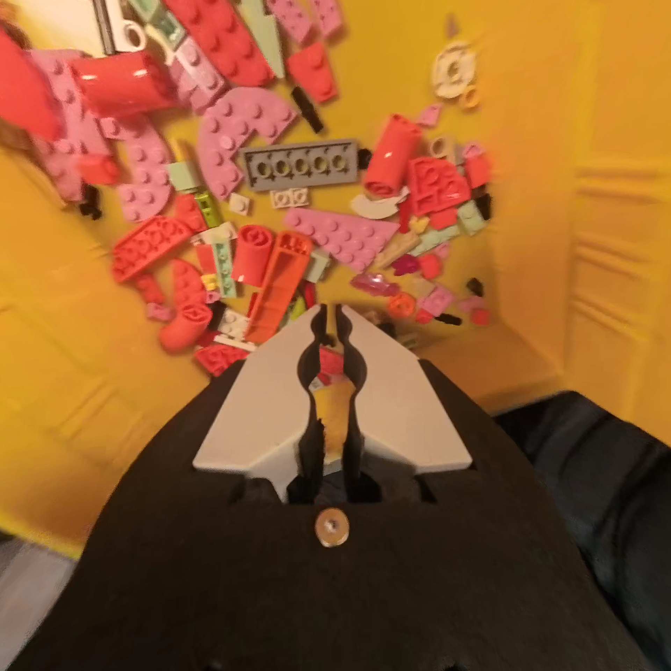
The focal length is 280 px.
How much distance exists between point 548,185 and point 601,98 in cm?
2.9

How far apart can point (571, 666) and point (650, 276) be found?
98 millimetres

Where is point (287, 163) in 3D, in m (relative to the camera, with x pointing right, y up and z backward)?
(-0.020, 0.073, -0.119)

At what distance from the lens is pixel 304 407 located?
0.256ft

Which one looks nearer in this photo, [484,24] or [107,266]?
[484,24]

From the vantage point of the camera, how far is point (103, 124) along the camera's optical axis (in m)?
0.110

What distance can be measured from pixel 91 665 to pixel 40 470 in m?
0.091

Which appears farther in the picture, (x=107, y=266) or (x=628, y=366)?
(x=107, y=266)

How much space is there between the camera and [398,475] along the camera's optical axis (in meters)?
0.066

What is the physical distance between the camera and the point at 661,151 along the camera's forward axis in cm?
6.8

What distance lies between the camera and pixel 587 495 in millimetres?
263

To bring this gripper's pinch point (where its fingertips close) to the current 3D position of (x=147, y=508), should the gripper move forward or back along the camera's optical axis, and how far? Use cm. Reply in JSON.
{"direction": "back", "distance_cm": 9.6}

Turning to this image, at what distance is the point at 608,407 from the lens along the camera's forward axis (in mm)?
120

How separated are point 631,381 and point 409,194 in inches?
4.51

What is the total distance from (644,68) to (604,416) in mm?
307

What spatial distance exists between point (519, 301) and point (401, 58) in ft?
0.396

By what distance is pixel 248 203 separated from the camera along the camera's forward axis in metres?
0.128

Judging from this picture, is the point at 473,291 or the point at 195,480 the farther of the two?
the point at 473,291

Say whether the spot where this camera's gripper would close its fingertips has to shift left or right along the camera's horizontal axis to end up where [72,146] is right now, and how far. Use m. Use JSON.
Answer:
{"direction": "left", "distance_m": 0.107}

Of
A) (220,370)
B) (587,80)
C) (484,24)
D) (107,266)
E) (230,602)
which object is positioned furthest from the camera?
(220,370)

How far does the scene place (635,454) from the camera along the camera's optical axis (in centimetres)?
24.1

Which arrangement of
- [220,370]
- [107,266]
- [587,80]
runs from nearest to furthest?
1. [587,80]
2. [107,266]
3. [220,370]

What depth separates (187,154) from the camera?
0.118 meters

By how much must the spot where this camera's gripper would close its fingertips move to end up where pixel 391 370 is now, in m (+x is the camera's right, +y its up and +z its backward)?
(0.018, -0.027, 0.061)

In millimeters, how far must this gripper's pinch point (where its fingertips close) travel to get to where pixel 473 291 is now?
78

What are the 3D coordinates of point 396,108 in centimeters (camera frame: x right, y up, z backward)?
(2.5, 9.3, -11.6)

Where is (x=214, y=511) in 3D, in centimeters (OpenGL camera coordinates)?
(-2.4, -3.5, -5.5)
